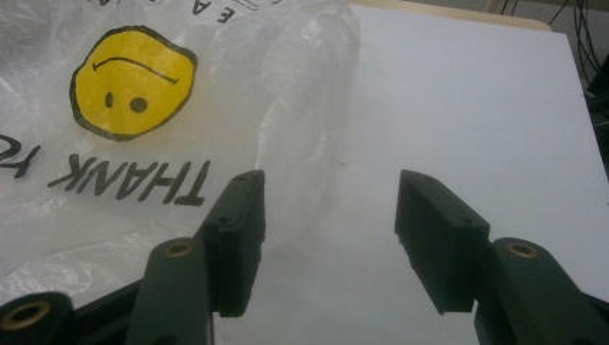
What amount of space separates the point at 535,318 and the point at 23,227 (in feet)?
0.77

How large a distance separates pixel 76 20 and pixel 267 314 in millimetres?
300

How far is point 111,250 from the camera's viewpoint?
166 mm

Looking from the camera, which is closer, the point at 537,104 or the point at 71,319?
the point at 71,319

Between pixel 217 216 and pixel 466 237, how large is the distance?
5.8cm

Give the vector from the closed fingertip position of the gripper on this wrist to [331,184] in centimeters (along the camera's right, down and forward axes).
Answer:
(0.9, 0.2, 9.5)

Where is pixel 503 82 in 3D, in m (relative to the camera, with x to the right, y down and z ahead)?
(0.187, -0.084, 0.290)

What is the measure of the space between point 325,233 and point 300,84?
0.09 metres

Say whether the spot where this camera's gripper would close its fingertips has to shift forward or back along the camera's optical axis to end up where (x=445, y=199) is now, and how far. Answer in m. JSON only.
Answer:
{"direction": "back", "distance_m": 0.033}

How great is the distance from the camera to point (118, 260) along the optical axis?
0.530ft

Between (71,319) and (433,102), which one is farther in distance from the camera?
(433,102)

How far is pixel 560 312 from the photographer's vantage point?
0.05m

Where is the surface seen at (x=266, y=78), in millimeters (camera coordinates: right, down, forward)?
(-24, -60, 200)

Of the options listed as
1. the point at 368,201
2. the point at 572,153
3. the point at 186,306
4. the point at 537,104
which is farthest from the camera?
the point at 537,104

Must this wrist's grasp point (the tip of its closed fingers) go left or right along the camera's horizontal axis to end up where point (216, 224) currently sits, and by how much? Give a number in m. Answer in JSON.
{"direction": "left", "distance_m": 0.029}

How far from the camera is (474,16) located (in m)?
0.40

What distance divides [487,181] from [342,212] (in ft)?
0.34

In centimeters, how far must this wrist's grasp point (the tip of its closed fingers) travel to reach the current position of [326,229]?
7.8

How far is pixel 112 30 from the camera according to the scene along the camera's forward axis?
248mm

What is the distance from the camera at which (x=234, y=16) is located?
0.24 meters

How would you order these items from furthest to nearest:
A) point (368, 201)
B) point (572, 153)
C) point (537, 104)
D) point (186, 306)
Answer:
1. point (537, 104)
2. point (572, 153)
3. point (368, 201)
4. point (186, 306)

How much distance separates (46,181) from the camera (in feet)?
0.66

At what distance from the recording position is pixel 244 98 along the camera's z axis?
203 millimetres

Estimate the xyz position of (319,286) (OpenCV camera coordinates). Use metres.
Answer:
(0.008, 0.059, 0.162)

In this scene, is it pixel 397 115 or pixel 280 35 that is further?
pixel 397 115

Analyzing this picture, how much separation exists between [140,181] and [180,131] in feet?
0.14

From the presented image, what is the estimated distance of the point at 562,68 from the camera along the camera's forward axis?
1.009ft
